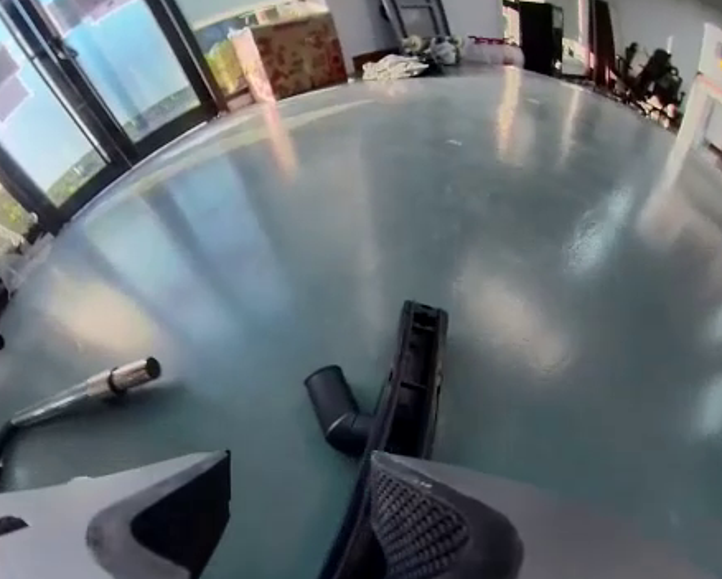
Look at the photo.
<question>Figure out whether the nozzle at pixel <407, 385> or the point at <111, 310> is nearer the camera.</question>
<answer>The nozzle at pixel <407, 385></answer>
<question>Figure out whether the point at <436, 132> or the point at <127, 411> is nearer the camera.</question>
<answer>The point at <127, 411></answer>
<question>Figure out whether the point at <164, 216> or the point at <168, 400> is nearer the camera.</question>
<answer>The point at <168, 400></answer>
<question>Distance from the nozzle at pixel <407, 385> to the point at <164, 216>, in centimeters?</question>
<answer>77.2 cm</answer>
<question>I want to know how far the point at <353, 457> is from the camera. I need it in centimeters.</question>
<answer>19.2 cm</answer>
